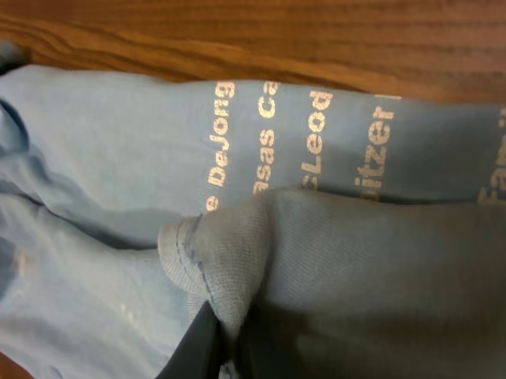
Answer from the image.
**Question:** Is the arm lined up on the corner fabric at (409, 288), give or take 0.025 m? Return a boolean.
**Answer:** false

